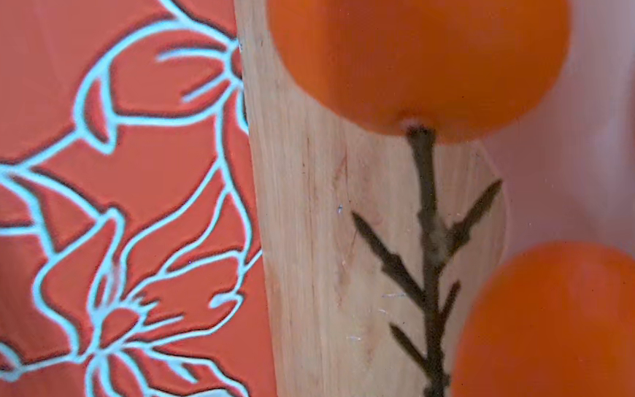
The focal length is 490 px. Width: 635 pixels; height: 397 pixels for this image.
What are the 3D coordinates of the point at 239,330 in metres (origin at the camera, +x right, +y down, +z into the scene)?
(-0.071, 0.125, 0.530)

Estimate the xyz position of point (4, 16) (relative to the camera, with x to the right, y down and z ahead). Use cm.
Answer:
(-16.6, -9.5, 32.0)

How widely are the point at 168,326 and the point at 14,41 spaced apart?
24.9cm

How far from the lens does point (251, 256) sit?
48.8 cm

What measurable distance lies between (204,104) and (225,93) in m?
0.02

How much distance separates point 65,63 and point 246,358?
32.5 cm

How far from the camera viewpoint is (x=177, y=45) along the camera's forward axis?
0.37 metres

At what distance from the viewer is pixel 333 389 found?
0.44m

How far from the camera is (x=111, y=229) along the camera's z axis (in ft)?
1.35

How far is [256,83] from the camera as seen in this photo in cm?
37.6

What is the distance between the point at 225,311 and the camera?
1.665 ft

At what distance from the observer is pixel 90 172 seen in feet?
1.26

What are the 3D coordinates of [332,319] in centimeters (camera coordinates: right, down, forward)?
(1.6, 8.7, 39.1)

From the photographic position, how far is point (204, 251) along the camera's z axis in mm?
461

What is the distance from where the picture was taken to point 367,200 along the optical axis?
288 mm

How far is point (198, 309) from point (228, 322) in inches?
1.50

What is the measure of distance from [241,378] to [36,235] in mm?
261
